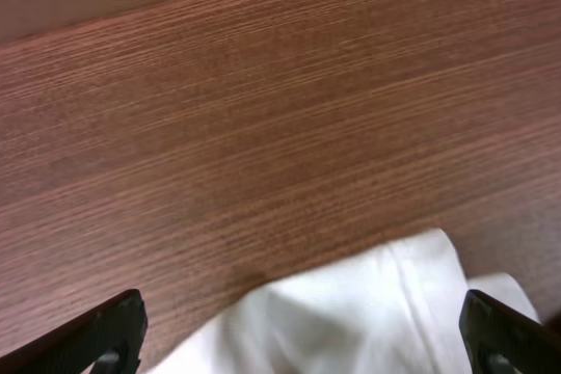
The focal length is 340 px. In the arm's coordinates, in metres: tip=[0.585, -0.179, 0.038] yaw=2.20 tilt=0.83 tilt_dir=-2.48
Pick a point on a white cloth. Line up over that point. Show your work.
White cloth: pixel (359, 316)
Where the gripper would land: (306, 311)
Offset right in the image ≈ 0.022 m
Offset up in the image ≈ -0.001 m
Image right, in the arm's axes = (cos(yaw), sin(yaw)) = (cos(2.20), sin(2.20)) = (-0.589, 0.808)
Image up, in the arm's axes = (-sin(yaw), cos(yaw)) = (-0.808, -0.589)
Move = offset right × image right + offset up × image up = 0.022 × (-0.589, 0.808) + (-0.001) × (-0.808, -0.589) = (-0.012, 0.018) m
Goal = tip + move = (0.585, -0.179) + (-0.012, 0.018) = (0.573, -0.161) m
Length of the move = √((-0.012)² + 0.018²) = 0.022 m
Lined up already (within 0.02 m)? 0.022 ≥ 0.02, so no
